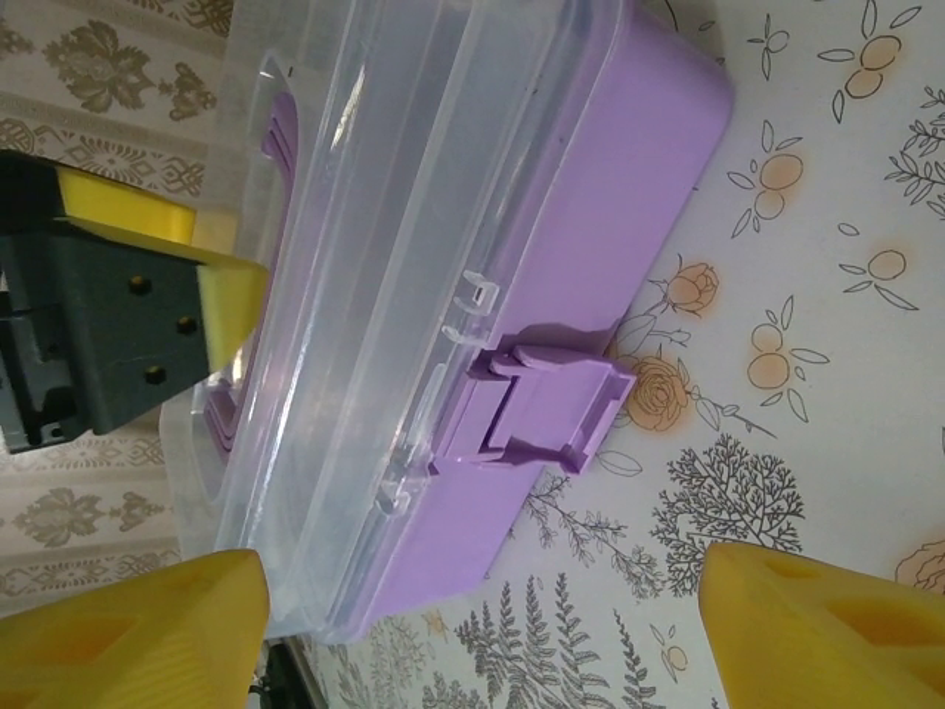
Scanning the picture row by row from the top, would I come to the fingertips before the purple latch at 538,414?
no

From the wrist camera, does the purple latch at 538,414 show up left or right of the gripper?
right

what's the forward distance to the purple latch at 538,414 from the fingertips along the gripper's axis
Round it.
around 4 inches

